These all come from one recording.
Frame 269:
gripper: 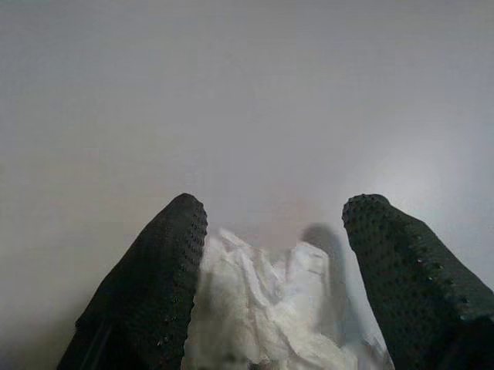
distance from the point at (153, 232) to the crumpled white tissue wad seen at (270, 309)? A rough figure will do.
Best guess: 4 cm.
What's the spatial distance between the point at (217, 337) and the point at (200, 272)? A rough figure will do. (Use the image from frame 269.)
Roughly 2 cm.
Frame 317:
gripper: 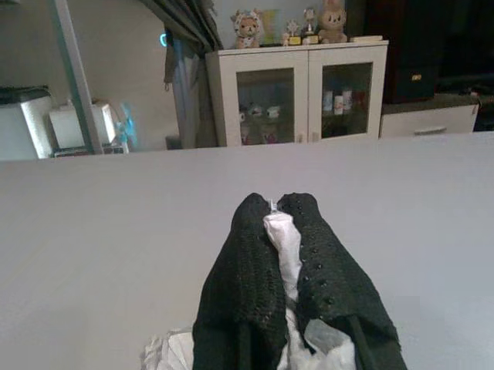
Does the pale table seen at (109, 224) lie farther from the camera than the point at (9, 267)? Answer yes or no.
Yes
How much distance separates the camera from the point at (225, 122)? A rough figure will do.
That's 109 cm.
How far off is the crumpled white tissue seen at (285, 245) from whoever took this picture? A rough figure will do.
It's about 7 cm away.
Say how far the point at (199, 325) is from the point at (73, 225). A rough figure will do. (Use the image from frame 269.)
Approximately 7 cm.
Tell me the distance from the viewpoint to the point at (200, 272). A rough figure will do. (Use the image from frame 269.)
That's 10 cm.
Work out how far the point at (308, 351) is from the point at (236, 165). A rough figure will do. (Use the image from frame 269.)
Straight line: 8 cm.
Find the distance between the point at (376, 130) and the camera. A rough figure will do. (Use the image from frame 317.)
122 cm or so.
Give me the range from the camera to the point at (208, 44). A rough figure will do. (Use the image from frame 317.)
The point at (208, 44) sits about 120 cm away.
